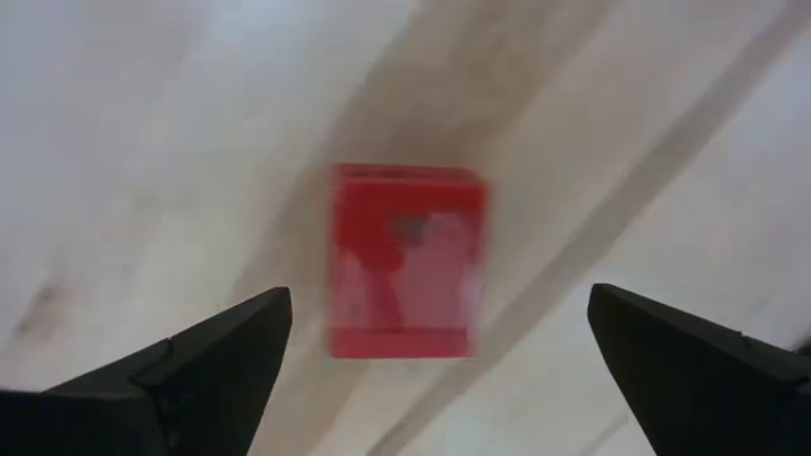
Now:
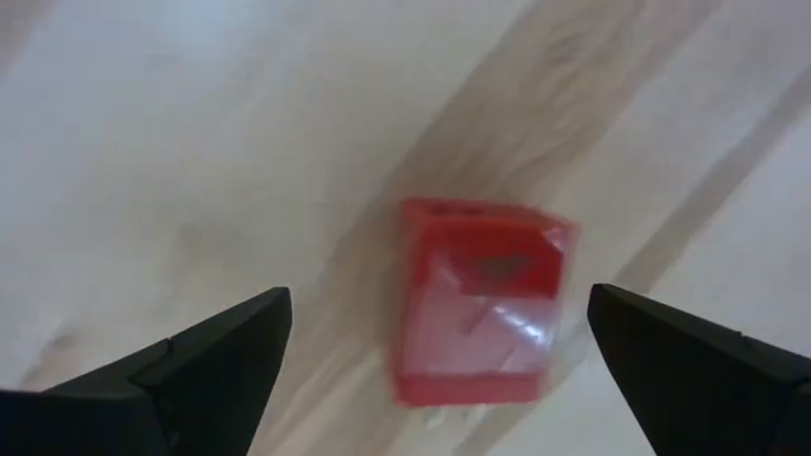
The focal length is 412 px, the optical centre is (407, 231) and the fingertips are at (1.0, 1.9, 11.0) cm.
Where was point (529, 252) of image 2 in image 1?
[448, 210]
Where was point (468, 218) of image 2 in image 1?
[388, 180]
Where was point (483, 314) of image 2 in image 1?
[407, 270]
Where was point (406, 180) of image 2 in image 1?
[337, 147]
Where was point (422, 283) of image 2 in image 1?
[343, 240]
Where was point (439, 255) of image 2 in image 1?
[358, 214]
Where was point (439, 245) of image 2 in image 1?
[357, 204]
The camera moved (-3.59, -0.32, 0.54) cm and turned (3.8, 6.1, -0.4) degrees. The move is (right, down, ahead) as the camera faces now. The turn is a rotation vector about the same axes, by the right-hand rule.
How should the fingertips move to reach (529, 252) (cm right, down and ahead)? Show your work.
Match in image 1: (448, 210)
Lens distortion: small
With the camera's turn undone = (448, 210) rotated by (-3.8, -6.1, 0.4) degrees = (404, 238)
Parallax in x = 404 - 529 = -125 px
Pixels from centre = 404 - 407 = -3 px
Depth = (focal length · move right - pixels from centre · move ahead) / parallax = (412 · (-3.59) - (-3) · 0.54) / (-125) = (-1479.08 - (-1.62)) / (-125) = -1477.46 / (-125) = 11.8 cm
Right of the camera = (x - centre x) · depth / focal length = (529 - 407) · 11.8 / 412 = 3.5 cm
Down from the camera = (y - centre y) · depth / focal length = (252 - 231) · 11.8 / 412 = 0.6 cm
From the fingertips = (right, down, depth) - fingertips = (3.5, 0.6, 11.8) - (1.0, 1.9, 11.0) = (2.5, -1.3, 0.8) cm
If I closed now, would that point be between the fingertips? maybe
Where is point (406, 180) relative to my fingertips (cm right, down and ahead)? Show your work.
Match in image 1: (337, 147)
Lens distortion: small
With the camera's turn undone = (337, 147) rotated by (-3.8, -6.1, 0.4) degrees = (292, 173)
Parallax in x = 292 - 406 = -114 px
Pixels from centre = 292 - 407 = -115 px
Depth = (focal length · move right - pixels from centre · move ahead) / parallax = (412 · (-3.59) - (-115) · 0.54) / (-114) = (-1479.08 - (-62.1)) / (-114) = -1416.98 / (-114) = 12.4 cm
Right of the camera = (x - centre x) · depth / focal length = (406 - 407) · 12.4 / 412 = 0.0 cm
Down from the camera = (y - centre y) · depth / focal length = (180 - 231) · 12.4 / 412 = -1.5 cm
From the fingertips = (right, down, depth) - fingertips = (0.0, -1.5, 12.4) - (1.0, 1.9, 11.0) = (-1.0, -3.4, 1.4) cm
If I closed now, would that point be between the fingertips? no
